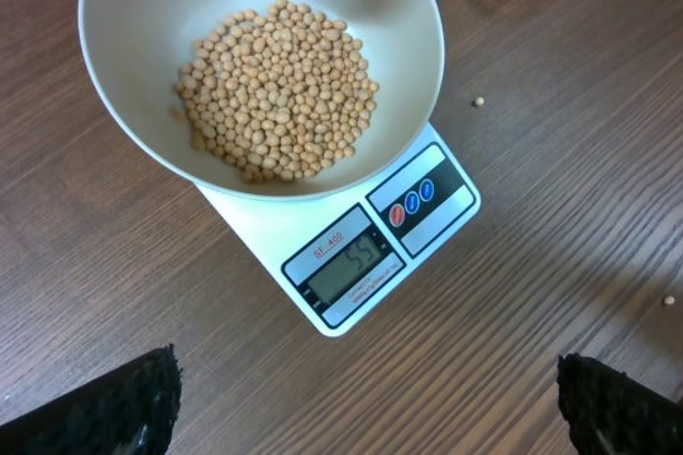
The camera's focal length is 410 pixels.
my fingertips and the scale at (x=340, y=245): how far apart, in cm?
17.9
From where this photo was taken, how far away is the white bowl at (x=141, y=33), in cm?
20.9
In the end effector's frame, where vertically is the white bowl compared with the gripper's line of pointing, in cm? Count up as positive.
7.0
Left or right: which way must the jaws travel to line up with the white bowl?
left
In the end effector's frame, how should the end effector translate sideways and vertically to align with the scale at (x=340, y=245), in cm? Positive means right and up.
[-2.5, -5.7]
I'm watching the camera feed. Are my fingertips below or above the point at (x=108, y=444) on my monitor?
above
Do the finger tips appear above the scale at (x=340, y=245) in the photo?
no
